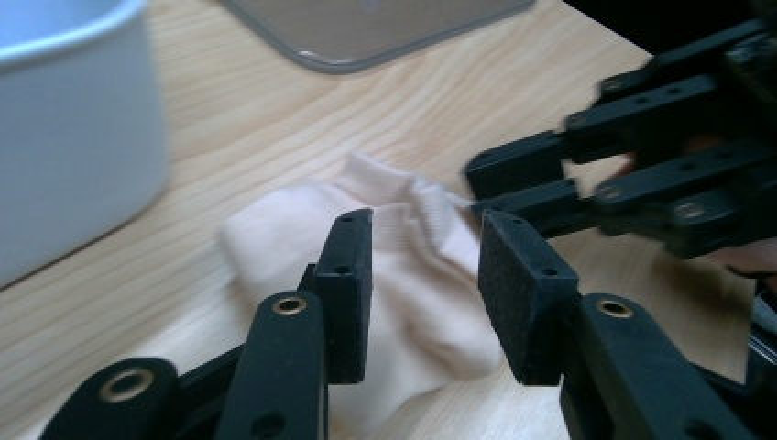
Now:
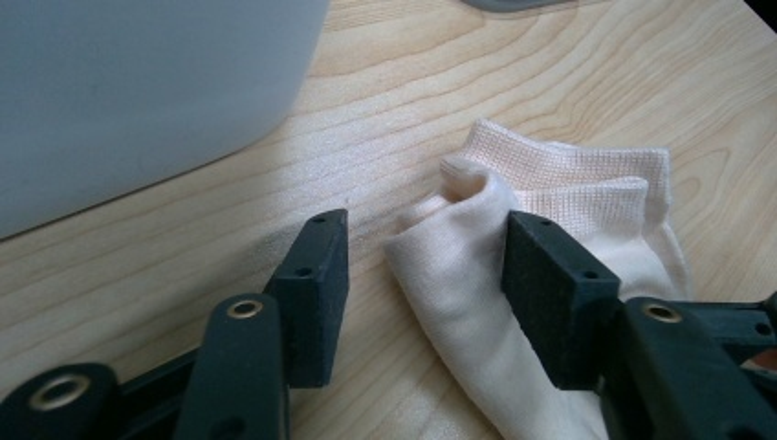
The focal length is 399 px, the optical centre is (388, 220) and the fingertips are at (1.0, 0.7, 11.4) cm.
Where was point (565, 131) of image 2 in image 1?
[416, 152]
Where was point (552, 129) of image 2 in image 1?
[404, 152]
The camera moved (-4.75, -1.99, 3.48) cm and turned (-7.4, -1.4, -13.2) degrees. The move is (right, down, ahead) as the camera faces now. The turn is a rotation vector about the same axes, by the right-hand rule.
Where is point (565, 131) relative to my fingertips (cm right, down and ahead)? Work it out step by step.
Same point in image 1: (416, 152)
Lens distortion: small
Corrected for the turn = (416, 152) rotated by (7.4, 1.4, 13.2) degrees = (448, 107)
Parallax in x = 448 - 565 = -117 px
Pixels from centre = 448 - 388 = 60 px
Depth = (focal length · move right - pixels from centre · move ahead) / parallax = (399 · (-4.75) - 60 · 3.48) / (-117) = (-1895.25 - 208.8) / (-117) = -2104.05 / (-117) = 18.0 cm
Right of the camera = (x - centre x) · depth / focal length = (565 - 388) · 18.0 / 399 = 8.0 cm
Down from the camera = (y - centre y) · depth / focal length = (131 - 220) · 18.0 / 399 = -4.0 cm
Offset = (right, down, depth) - fingertips = (8.0, -4.0, 18.0) - (1.0, 0.7, 11.4) = (7.0, -4.7, 6.6) cm
If I closed now, would that point be between the fingertips? no
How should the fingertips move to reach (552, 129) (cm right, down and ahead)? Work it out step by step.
Same point in image 1: (404, 152)
Lens distortion: small
Corrected for the turn = (404, 152) rotated by (7.4, 1.4, 13.2) degrees = (436, 105)
Parallax in x = 436 - 552 = -116 px
Pixels from centre = 436 - 388 = 48 px
Depth = (focal length · move right - pixels from centre · move ahead) / parallax = (399 · (-4.75) - 48 · 3.48) / (-116) = (-1895.25 - 167.04) / (-116) = -2062.29 / (-116) = 17.8 cm
Right of the camera = (x - centre x) · depth / focal length = (552 - 388) · 17.8 / 399 = 7.3 cm
Down from the camera = (y - centre y) · depth / focal length = (129 - 220) · 17.8 / 399 = -4.1 cm
Offset = (right, down, depth) - fingertips = (7.3, -4.1, 17.8) - (1.0, 0.7, 11.4) = (6.3, -4.8, 6.4) cm
If I closed now, would that point be between the fingertips? no
